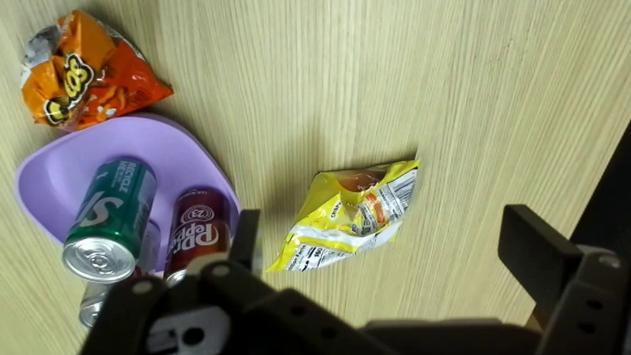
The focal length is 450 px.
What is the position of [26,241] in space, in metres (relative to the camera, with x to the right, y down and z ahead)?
(-0.318, 0.071, 0.476)

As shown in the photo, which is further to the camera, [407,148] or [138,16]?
[407,148]

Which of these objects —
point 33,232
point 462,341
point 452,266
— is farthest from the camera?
point 452,266

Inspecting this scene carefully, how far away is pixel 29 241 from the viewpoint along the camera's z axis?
476 millimetres

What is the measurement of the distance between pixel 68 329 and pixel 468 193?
1.765 feet

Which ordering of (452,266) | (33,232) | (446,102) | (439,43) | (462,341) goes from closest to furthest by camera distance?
(462,341) → (439,43) → (446,102) → (33,232) → (452,266)

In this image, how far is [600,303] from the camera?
0.094m

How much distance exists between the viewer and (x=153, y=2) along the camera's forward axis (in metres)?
0.333

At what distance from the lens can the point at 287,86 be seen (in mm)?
387

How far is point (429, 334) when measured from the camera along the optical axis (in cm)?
9.4

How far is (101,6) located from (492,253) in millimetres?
493

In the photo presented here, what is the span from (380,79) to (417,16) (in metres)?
0.059

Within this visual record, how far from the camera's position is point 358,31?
362 millimetres

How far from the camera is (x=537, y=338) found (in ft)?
0.298

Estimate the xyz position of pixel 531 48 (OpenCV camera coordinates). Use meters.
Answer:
(0.182, -0.109, 0.385)

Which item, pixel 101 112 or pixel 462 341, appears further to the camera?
pixel 101 112

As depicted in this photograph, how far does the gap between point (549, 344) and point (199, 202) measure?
37.7 cm

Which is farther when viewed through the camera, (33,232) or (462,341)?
(33,232)

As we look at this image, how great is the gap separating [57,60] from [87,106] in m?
0.046

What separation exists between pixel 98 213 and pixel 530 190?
0.429m

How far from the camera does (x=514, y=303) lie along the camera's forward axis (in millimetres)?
633

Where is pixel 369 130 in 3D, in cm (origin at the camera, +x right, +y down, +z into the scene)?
(5.0, -4.5, 42.3)

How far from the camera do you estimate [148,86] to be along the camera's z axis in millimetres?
354
